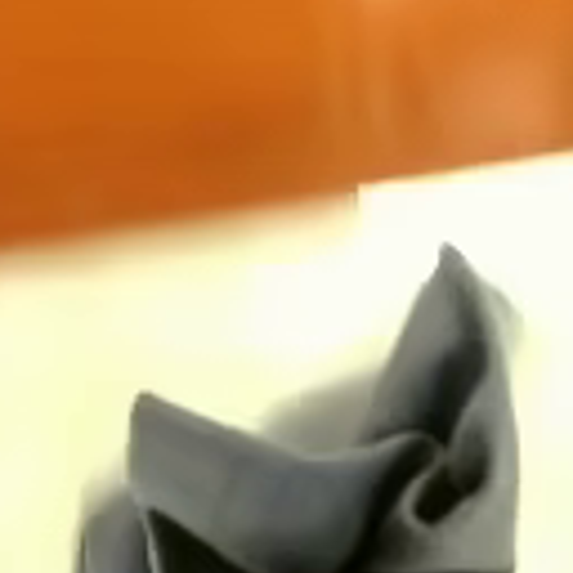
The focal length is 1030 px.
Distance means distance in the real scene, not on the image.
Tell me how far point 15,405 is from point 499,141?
0.30 metres

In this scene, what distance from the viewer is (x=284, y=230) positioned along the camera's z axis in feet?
1.90

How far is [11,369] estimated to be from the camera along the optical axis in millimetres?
551

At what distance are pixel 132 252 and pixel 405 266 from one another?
15.1cm

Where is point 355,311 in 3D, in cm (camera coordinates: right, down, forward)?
(3.7, 1.3, 55.1)

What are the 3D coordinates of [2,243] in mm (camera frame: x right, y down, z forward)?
(-157, -23, 577)

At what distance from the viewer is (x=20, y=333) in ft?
1.83

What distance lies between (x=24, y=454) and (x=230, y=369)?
116mm

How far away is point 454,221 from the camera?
576mm

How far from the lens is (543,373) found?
20.91 inches

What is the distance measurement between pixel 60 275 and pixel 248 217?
10.9cm

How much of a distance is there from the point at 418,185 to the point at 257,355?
139 millimetres

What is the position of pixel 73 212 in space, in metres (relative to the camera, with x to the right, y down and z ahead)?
(-0.117, -0.040, 0.572)

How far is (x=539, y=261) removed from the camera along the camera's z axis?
56.6 centimetres

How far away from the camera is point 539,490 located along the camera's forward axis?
50.7cm

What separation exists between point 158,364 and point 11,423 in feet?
0.27

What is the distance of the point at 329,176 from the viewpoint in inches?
23.02

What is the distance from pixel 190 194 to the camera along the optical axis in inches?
22.81
